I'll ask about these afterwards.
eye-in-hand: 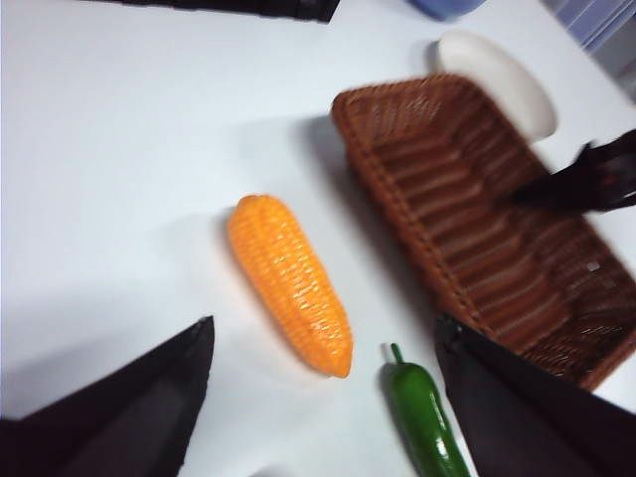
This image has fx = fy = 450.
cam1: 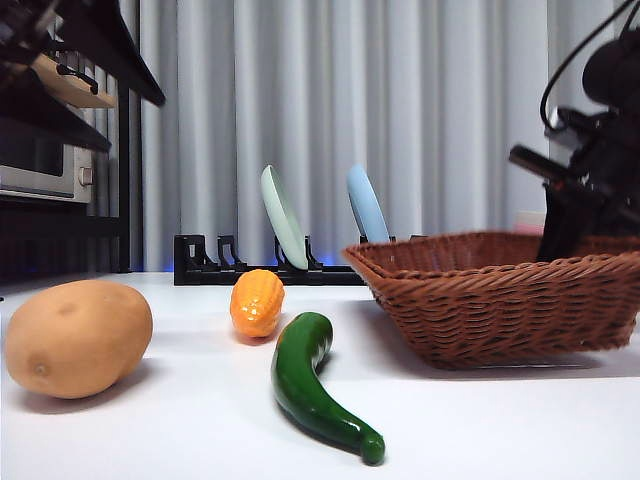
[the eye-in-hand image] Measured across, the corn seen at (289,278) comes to 4.6 centimeters.
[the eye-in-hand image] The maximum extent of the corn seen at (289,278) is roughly 13.7 centimeters.
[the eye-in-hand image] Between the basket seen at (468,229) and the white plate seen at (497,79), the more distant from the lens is the white plate.
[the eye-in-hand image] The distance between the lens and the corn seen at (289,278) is 28.6 centimeters.
